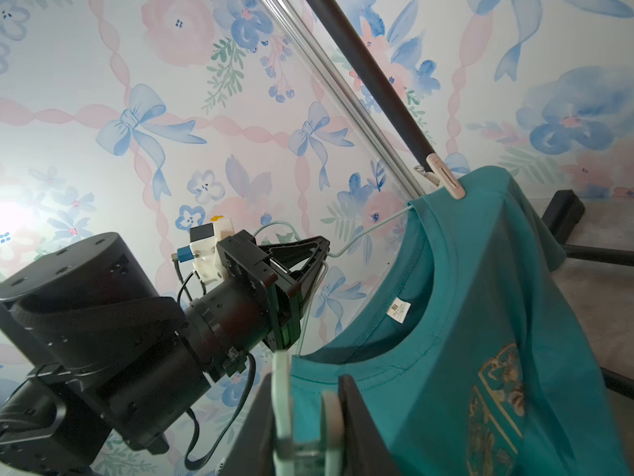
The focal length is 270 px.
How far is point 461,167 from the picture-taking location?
635 mm

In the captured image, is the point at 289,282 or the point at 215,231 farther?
the point at 215,231

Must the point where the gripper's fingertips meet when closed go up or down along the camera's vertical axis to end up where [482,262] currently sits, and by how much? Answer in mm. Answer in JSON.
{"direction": "up", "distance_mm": 31}

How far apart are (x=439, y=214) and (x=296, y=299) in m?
0.17

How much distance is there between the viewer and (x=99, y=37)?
48.8 centimetres

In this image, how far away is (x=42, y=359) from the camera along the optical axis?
0.498 ft

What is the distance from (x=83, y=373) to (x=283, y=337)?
5.23 inches

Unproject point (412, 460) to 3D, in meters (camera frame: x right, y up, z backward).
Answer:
(0.067, -0.146, -0.188)

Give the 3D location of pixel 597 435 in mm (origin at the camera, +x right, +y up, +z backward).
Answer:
(237, -155, -226)

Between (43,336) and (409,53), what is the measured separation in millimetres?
623

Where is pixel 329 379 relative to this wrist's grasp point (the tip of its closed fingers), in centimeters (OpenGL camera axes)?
(0.9, -5.3, -11.5)

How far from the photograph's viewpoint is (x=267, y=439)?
0.07 m

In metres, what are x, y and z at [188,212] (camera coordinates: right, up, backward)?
(-0.280, 0.052, -0.577)

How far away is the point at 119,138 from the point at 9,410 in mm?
494

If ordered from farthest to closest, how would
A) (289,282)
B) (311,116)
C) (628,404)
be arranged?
1. (311,116)
2. (628,404)
3. (289,282)

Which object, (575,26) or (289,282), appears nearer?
(289,282)

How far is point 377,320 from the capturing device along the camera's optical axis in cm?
25.0

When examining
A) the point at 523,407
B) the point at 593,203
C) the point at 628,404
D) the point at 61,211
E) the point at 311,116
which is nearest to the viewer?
the point at 523,407

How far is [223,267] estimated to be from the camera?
9.13 inches

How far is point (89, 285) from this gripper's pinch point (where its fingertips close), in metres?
0.12

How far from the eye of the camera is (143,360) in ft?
0.55

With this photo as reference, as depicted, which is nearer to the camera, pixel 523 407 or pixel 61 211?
pixel 523 407

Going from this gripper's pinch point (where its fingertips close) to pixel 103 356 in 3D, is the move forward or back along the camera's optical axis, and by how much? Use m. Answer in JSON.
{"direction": "forward", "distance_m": 0.044}

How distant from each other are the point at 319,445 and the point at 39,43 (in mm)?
711

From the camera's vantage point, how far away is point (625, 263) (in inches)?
14.09

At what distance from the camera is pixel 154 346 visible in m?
0.17

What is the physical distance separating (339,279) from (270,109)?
45.2 cm
